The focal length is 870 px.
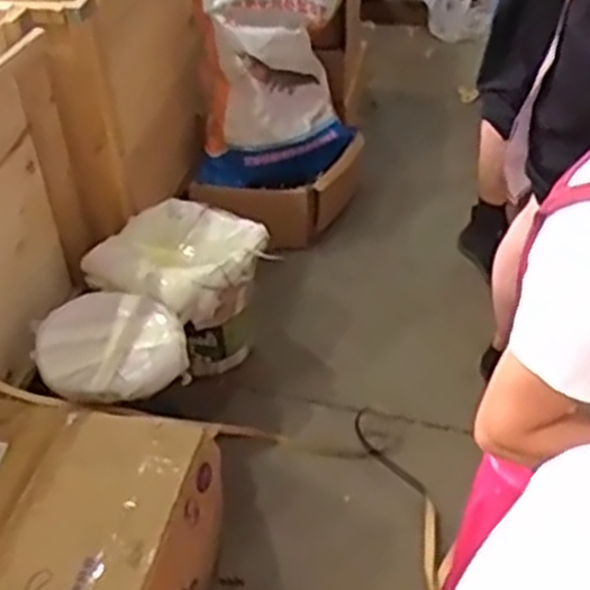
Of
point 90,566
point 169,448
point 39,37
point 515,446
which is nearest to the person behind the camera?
point 515,446

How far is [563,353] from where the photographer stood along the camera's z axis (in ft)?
2.901

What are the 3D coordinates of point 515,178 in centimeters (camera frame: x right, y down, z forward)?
(40.1, -21.3, 160.6)

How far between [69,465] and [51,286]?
0.659m

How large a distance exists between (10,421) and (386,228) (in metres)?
1.224

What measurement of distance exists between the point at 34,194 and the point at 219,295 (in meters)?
0.440

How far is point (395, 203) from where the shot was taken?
2423 millimetres

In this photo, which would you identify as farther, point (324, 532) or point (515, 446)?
point (324, 532)

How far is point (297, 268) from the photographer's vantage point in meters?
2.205

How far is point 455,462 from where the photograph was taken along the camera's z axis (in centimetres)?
172.5

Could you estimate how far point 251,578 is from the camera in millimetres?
1516

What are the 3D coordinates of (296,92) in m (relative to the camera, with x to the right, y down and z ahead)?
(0.003, -0.516, 2.230)

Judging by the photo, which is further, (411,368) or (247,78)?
(247,78)

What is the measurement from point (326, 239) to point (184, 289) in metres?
0.708

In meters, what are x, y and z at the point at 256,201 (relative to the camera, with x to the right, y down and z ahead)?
(-0.099, -0.242, 2.260)

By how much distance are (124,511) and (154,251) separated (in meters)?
0.678

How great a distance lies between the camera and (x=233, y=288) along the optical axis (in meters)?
1.740

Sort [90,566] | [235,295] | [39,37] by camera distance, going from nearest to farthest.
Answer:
1. [90,566]
2. [39,37]
3. [235,295]

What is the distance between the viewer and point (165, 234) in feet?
6.112

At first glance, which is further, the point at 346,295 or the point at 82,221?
the point at 346,295

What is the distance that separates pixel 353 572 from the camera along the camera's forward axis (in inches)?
62.18

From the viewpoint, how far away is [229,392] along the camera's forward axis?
1885 mm

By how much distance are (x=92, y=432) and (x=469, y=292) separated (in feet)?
3.638
